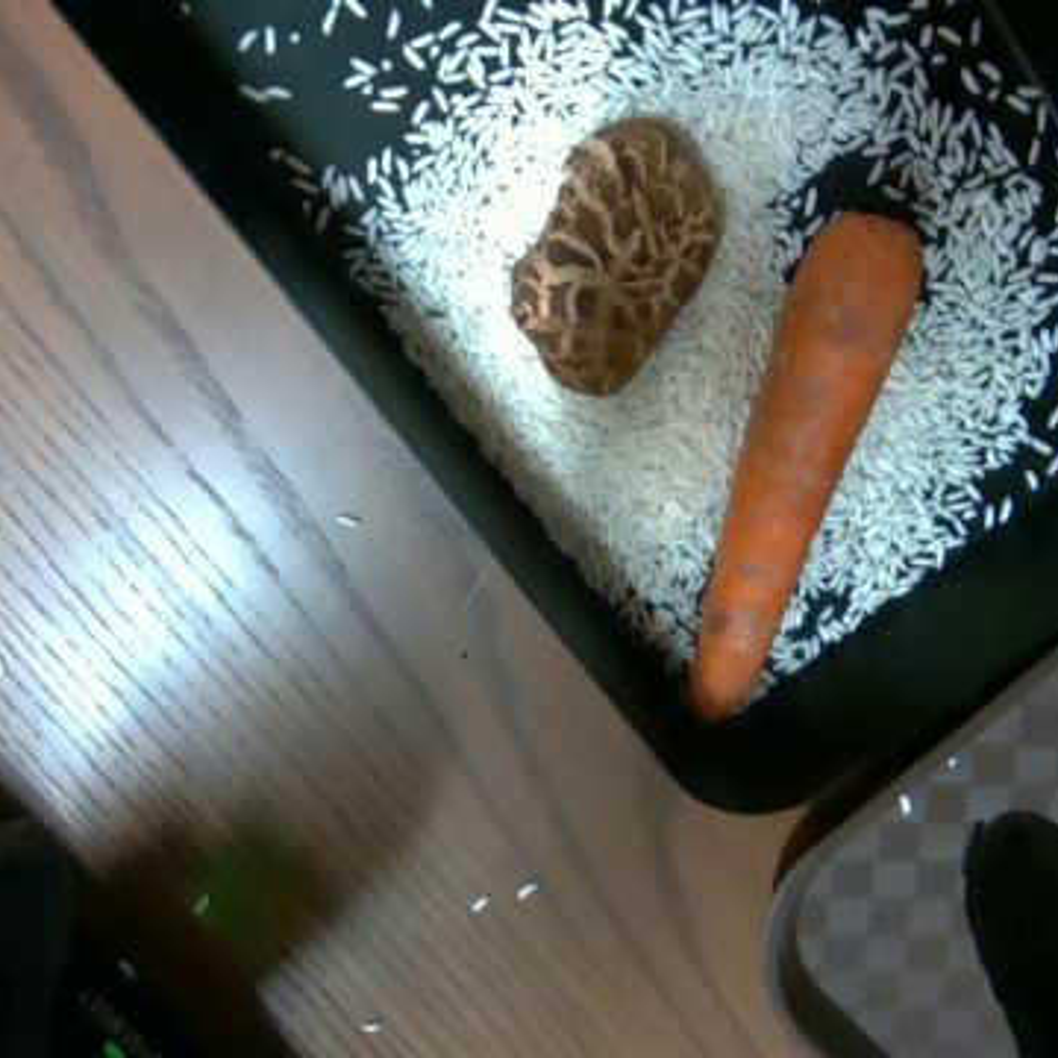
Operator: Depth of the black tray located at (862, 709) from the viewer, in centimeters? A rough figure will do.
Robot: About 26cm.
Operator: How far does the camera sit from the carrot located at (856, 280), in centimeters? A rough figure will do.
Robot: About 22cm.
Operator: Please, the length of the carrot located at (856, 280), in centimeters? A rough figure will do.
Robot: About 14cm.
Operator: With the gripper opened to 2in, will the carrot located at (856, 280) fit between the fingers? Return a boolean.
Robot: True
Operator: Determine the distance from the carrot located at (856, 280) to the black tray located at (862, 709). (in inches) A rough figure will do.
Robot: About 5in.
